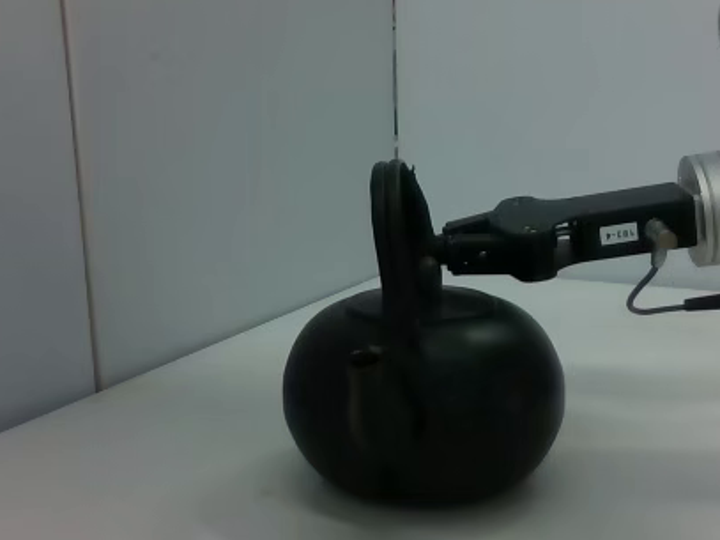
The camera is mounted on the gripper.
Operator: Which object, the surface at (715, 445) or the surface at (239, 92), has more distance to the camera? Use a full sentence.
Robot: Given the surface at (715, 445) and the surface at (239, 92), the farther one from the lens is the surface at (239, 92).
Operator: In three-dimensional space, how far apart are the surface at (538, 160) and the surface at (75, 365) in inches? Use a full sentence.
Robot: The real-world distance between the surface at (538, 160) and the surface at (75, 365) is approximately 18.4 in.
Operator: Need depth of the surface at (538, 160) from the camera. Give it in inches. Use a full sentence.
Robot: The camera's distance to the surface at (538, 160) comes out to 37.7 in.
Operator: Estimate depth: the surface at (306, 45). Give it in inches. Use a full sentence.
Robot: The camera sees the surface at (306, 45) at a depth of 34.1 in.
